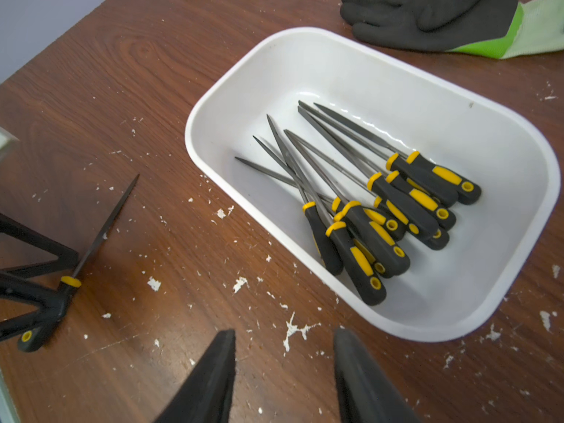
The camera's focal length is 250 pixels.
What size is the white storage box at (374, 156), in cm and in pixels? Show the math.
Actual span: about 25.7 cm
Edge pixels: (252, 49), (514, 279)
Span in the image = sqrt((514 - 252)^2 + (279 - 49)^2) = 349 px
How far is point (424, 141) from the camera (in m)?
0.22
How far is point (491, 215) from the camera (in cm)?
18.6
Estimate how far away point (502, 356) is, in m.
0.17
